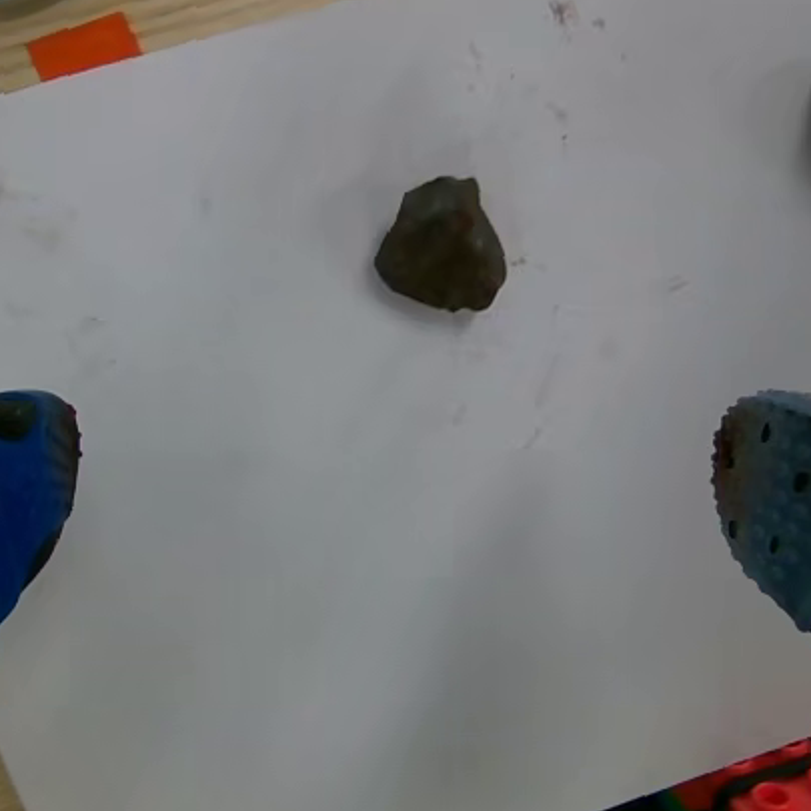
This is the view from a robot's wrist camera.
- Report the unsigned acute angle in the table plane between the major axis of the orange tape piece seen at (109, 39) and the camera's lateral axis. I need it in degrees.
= 15
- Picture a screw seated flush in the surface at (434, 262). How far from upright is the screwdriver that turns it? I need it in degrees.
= 37
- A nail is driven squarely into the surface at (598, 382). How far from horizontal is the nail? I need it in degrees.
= 89
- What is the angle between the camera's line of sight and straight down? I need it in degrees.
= 18
